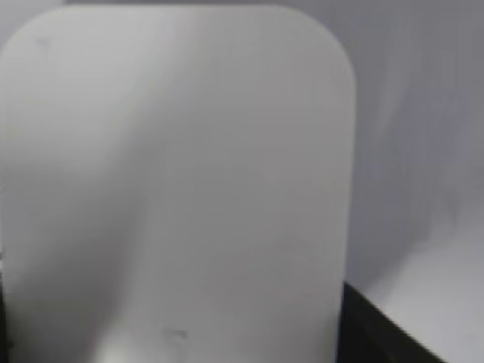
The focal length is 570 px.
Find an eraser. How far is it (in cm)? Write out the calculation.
Position in the image: (175, 231)
Endpoints: (2, 252), (344, 252)
Size in the image = 344 − 2 = 342 px
Actual size ≈ 6.1 cm
Depth = focal length × actual size ÷ size in the image = 570 × 6.1 ÷ 342 = 10.2 cm
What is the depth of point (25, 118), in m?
0.096
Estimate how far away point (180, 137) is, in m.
0.096
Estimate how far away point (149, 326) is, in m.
0.104
